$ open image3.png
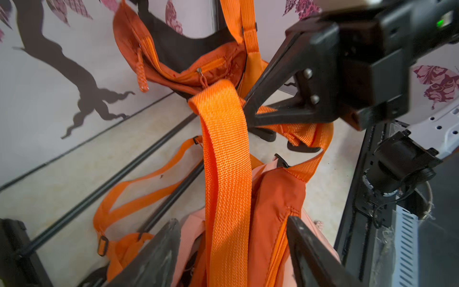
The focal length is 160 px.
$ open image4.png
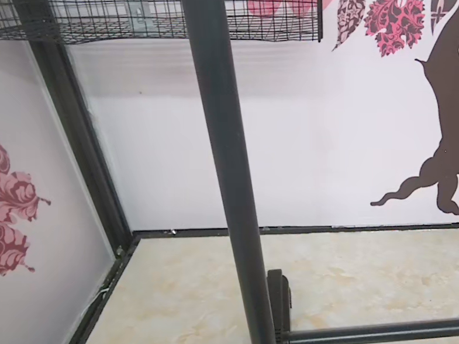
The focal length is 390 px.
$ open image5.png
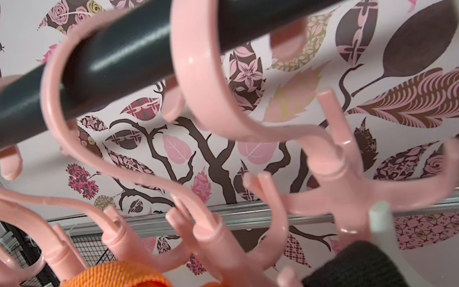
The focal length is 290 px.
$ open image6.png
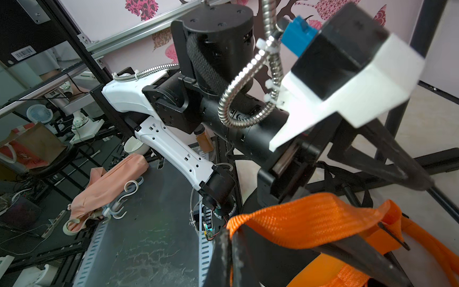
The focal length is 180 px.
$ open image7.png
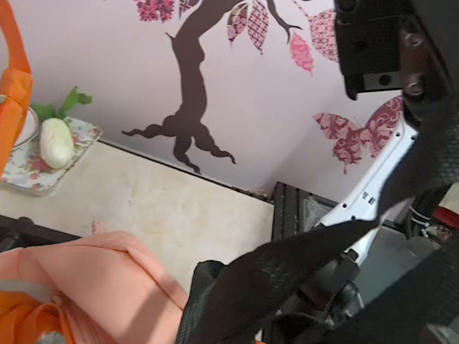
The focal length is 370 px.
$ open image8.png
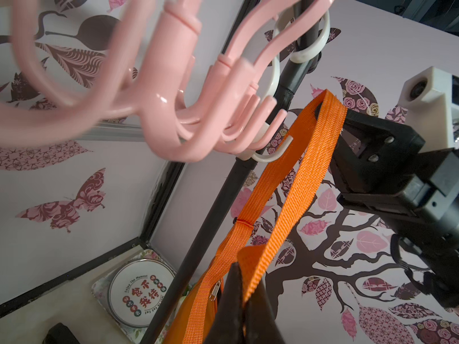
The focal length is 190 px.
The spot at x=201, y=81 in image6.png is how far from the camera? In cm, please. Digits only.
17.6
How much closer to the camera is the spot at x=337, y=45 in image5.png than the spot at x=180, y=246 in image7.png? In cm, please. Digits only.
21.4
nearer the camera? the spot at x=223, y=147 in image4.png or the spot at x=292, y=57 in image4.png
spot at x=223, y=147 in image4.png
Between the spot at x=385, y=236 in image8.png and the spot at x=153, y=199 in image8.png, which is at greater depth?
spot at x=153, y=199 in image8.png
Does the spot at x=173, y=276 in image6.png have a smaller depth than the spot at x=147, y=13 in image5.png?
no
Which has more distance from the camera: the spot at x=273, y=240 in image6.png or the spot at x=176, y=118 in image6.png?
spot at x=176, y=118 in image6.png
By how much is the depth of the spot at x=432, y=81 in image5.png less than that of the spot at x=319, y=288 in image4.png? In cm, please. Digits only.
15.0
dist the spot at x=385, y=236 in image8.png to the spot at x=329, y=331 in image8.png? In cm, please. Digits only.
31.7
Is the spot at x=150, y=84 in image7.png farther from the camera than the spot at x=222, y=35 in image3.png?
yes
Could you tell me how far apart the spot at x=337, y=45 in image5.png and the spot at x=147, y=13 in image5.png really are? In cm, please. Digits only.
35.2
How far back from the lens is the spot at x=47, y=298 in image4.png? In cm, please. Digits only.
57.7
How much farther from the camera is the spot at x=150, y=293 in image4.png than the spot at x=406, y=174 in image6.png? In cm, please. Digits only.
43.4
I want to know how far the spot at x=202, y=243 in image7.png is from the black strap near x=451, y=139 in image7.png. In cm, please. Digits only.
55.7
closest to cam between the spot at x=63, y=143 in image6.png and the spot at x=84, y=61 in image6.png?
spot at x=84, y=61 in image6.png
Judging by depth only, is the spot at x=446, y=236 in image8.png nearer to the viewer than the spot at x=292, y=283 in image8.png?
yes
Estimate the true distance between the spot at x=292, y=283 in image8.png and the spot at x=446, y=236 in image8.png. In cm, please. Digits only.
54.5
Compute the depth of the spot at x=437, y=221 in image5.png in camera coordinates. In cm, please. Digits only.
48.3
